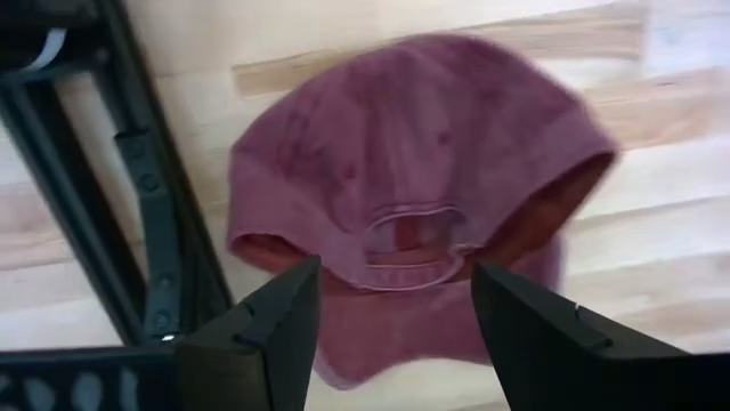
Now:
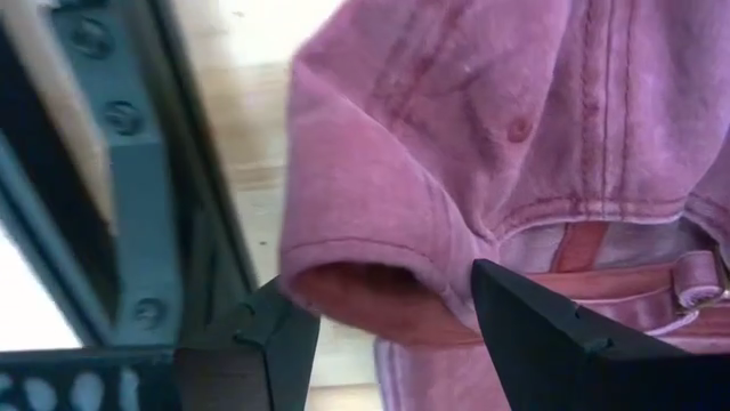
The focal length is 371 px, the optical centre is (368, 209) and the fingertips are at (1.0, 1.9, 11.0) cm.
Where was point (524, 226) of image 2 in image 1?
[373, 224]
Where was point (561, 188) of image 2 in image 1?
[382, 201]
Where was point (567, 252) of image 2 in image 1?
[400, 238]
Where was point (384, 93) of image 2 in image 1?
[282, 159]
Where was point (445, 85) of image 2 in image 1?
[308, 154]
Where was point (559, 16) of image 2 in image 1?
[358, 118]
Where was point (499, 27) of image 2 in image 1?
[329, 127]
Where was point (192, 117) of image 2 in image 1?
[182, 181]
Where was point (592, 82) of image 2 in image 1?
[383, 147]
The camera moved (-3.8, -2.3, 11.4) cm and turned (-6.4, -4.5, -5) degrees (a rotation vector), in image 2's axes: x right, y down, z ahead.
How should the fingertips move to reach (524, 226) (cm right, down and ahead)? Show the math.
Same point in image 1: (373, 224)
Lens distortion: small
With the camera's turn undone = (373, 224) rotated by (6.4, 4.5, 5) degrees = (403, 184)
Shift in x = 403 - 524 = -121 px
Pixels from centre = 403 - 368 = 35 px
Depth = (focal length * move right - pixels from centre * move ahead) / shift = (371 * (-3.8) - 35 * 11.4) / (-121) = (-1409.8 - 399) / (-121) = -1808.8 / (-121) = 14.9 cm
Right of the camera = (x - centre x) * depth / focal length = (524 - 368) * 14.9 / 371 = 6.3 cm
Down from the camera = (y - centre y) * depth / focal length = (226 - 209) * 14.9 / 371 = 0.7 cm
From the fingertips = (right, down, depth) - fingertips = (6.3, 0.7, 14.9) - (1.0, 1.9, 11.0) = (5.3, -1.2, 3.9) cm
Is that point where the fingertips would close? no
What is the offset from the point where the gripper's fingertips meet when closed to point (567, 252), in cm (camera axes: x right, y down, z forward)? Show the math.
Same point in image 1: (400, 238)
Lens distortion: small
With the camera's turn undone = (400, 238) rotated by (6.4, 4.5, 5) degrees = (429, 201)
Shift in x = 429 - 567 = -138 px
Pixels from centre = 429 - 368 = 61 px
Depth = (focal length * move right - pixels from centre * move ahead) / shift = (371 * (-3.8) - 61 * 11.4) / (-138) = (-1409.8 - 695.4) / (-138) = -2105.2 / (-138) = 15.3 cm
Right of the camera = (x - centre x) * depth / focal length = (567 - 368) * 15.3 / 371 = 8.2 cm
Down from the camera = (y - centre y) * depth / focal length = (252 - 209) * 15.3 / 371 = 1.8 cm
From the fingertips = (right, down, depth) - fingertips = (8.2, 1.8, 15.3) - (1.0, 1.9, 11.0) = (7.2, -0.1, 4.3) cm
Is that point where the fingertips would close? no
